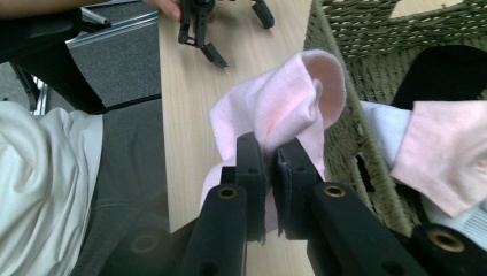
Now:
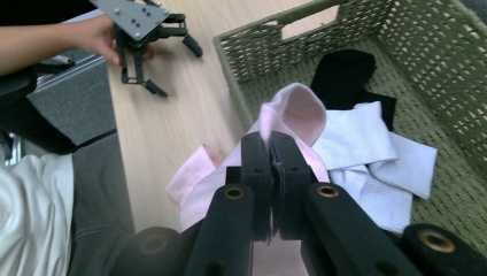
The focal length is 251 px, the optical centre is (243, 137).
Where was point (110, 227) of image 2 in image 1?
[134, 202]
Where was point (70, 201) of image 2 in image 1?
[95, 166]
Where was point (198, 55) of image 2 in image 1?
[266, 26]
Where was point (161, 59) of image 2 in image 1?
[221, 24]
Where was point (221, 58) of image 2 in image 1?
[320, 24]
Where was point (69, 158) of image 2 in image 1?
[100, 118]
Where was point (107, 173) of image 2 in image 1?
[139, 142]
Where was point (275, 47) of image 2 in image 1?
[375, 27]
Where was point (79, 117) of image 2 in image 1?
[107, 80]
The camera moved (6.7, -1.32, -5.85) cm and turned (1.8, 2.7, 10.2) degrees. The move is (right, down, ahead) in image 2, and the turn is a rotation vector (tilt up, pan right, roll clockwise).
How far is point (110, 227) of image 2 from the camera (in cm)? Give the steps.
Match in image 1: (134, 202)
Lens distortion: small
Corrected for the turn = (134, 202) rotated by (-1.8, -2.7, -10.2) degrees = (133, 232)
Shift in x = 133 - 110 = 23 px
Pixels from centre = 133 - 243 = -110 px
Depth = (focal length * move right - pixels from centre * move ahead) / shift = (251 * 6.7 - (-110) * (-5.85)) / 23 = (1681.7 - 643.5) / 23 = 1038.2 / 23 = 45.1 cm
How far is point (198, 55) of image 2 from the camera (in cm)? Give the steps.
Match in image 1: (266, 26)
Lens distortion: small
Corrected for the turn = (266, 26) rotated by (-1.8, -2.7, -10.2) degrees = (235, 34)
Shift in x = 235 - 198 = 37 px
Pixels from centre = 235 - 243 = -8 px
Depth = (focal length * move right - pixels from centre * move ahead) / shift = (251 * 6.7 - (-8) * (-5.85)) / 37 = (1681.7 - 46.8) / 37 = 1634.9 / 37 = 44.2 cm
